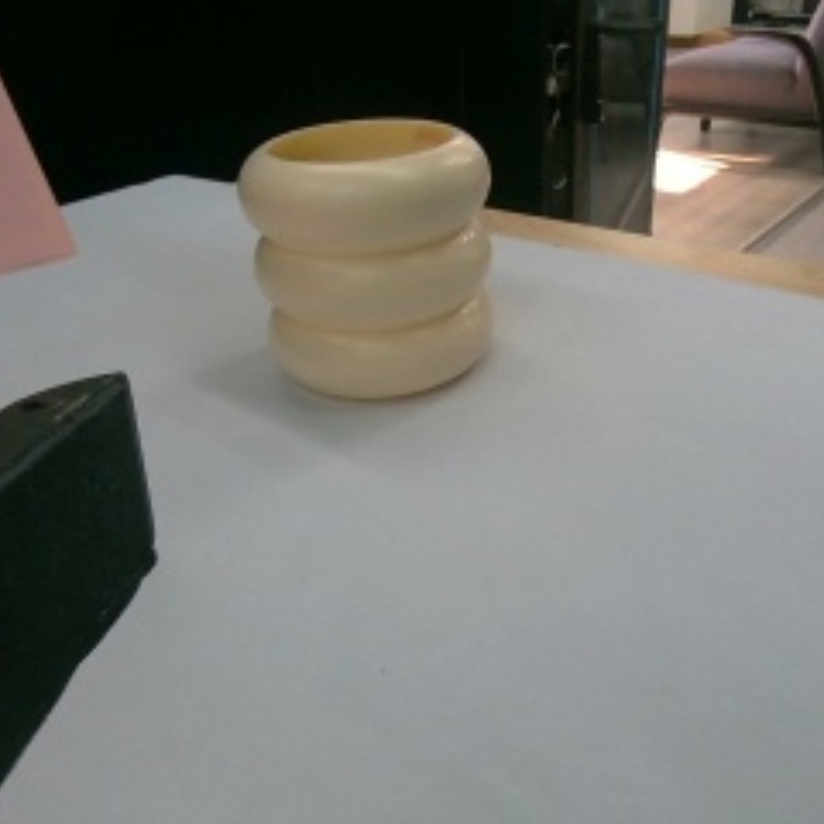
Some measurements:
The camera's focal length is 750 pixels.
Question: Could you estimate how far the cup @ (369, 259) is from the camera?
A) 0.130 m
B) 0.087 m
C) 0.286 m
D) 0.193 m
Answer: C) 0.286 m

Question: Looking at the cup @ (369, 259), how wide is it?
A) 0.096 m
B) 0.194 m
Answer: A) 0.096 m

